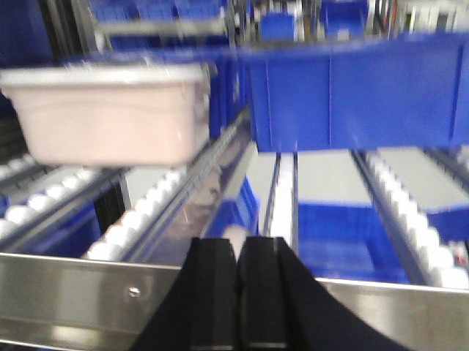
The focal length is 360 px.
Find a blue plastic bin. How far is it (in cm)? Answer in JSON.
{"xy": [374, 93], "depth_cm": 56.2}
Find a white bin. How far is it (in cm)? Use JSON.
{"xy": [122, 115], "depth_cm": 52.9}
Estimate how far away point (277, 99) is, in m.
0.593
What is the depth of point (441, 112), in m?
0.557
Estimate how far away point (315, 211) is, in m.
1.192
